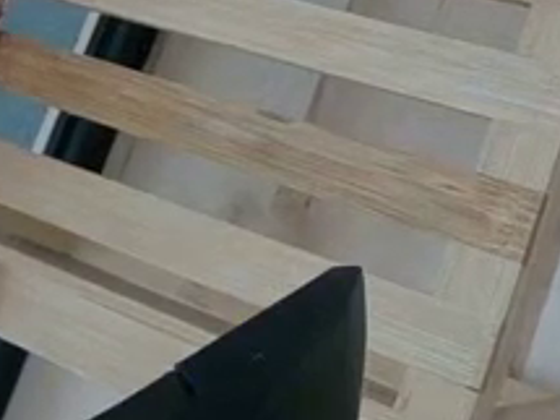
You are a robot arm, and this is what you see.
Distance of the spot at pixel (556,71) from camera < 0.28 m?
yes
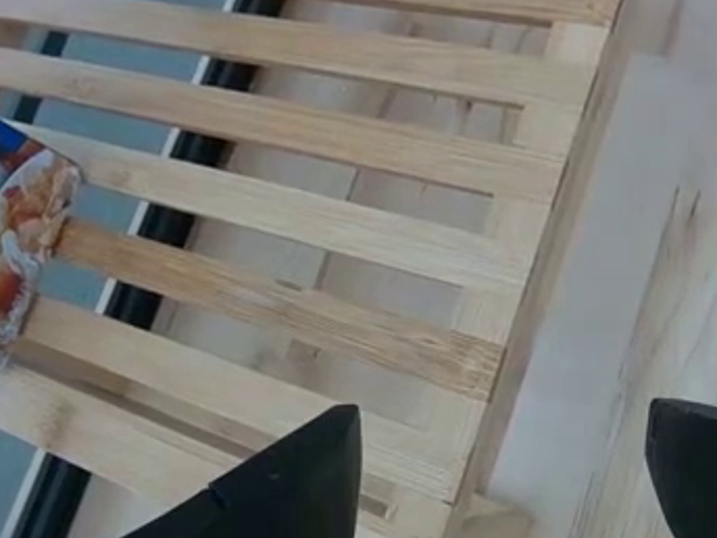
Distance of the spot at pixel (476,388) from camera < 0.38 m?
yes
